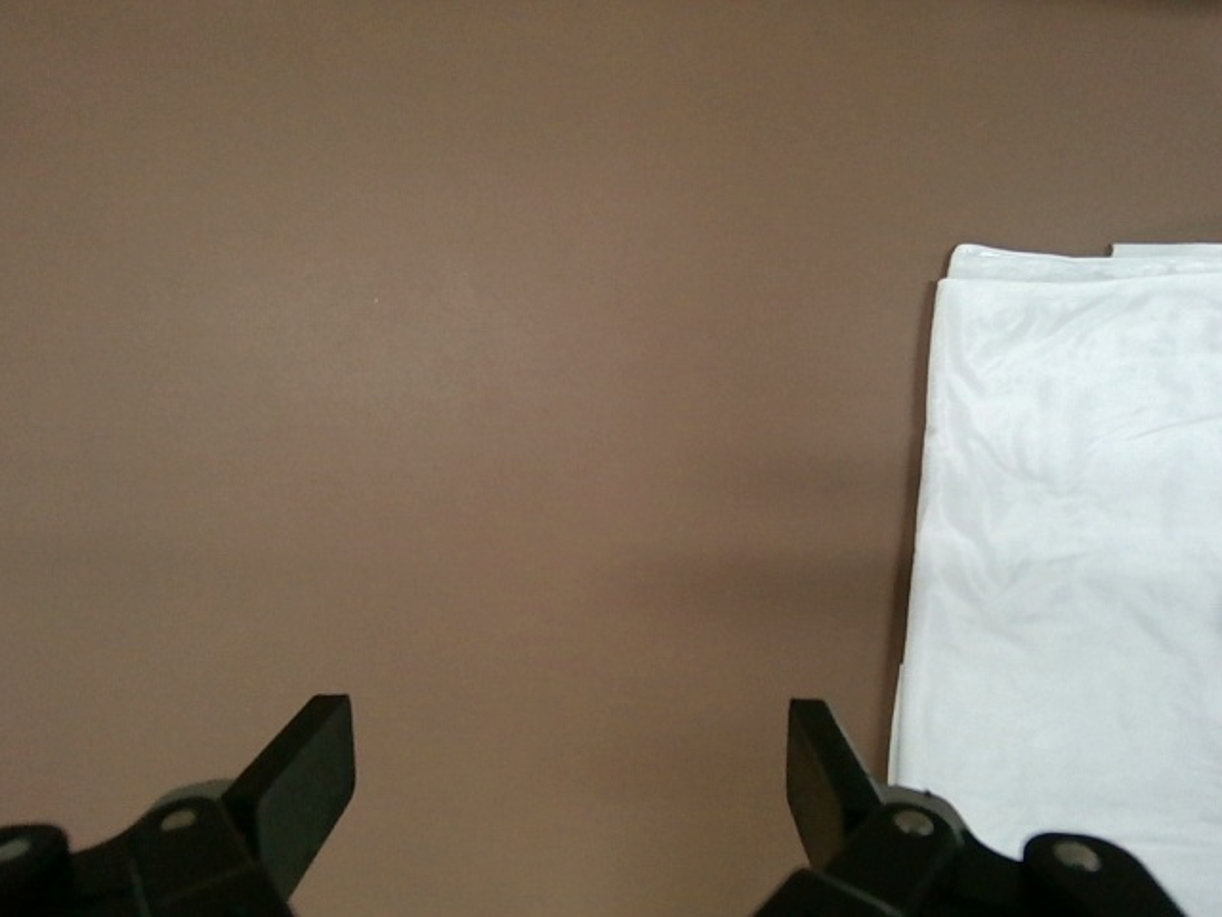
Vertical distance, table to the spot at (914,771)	1.6 centimeters
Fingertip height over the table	43.2 centimeters
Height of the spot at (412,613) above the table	0.0 centimeters
